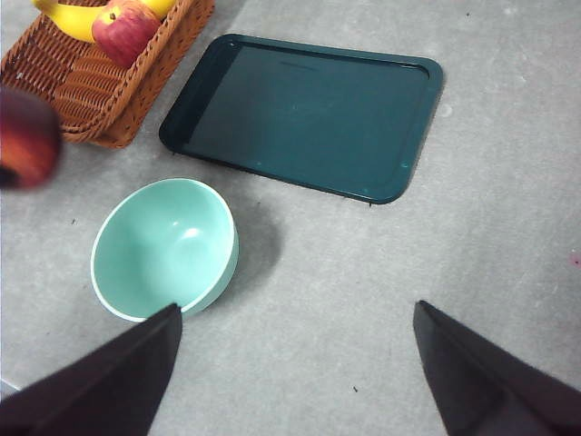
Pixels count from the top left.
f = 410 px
The gripper is lined up with the dark tray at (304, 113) once it moves 0.007 m to the right and 0.020 m up.
Your fingertips get to the plum if you move the hand 0.148 m to the left, 0.032 m up and 0.121 m forward.
In the left-right direction, the bowl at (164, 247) is displaced from the claw by 0.125 m to the left.
The gripper's remaining advance to be level with the dark tray is 0.321 m.
Along where the gripper points, the separation between its tips and the bowl is 0.244 m.
